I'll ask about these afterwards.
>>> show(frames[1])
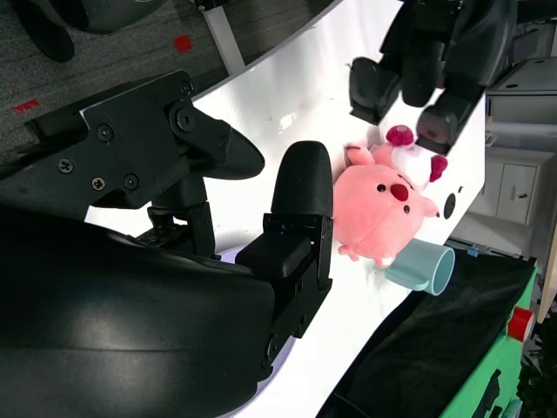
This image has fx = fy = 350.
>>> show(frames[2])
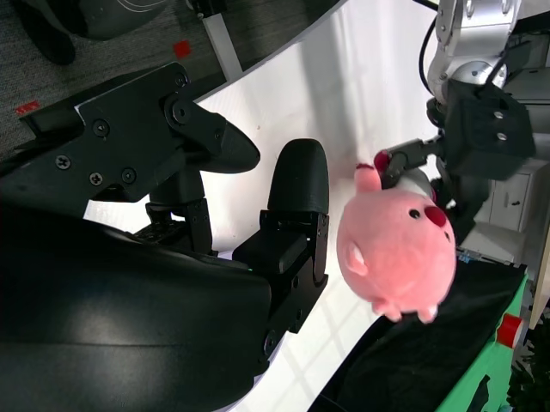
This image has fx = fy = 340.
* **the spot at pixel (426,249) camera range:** 0.282 m.
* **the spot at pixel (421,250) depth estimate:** 0.282 m.
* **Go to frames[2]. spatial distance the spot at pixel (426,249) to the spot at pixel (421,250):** 0.004 m.
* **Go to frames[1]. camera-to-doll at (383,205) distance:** 0.395 m.
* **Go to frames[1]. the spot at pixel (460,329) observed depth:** 0.924 m.
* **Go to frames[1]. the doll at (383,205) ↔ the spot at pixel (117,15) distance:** 0.413 m.
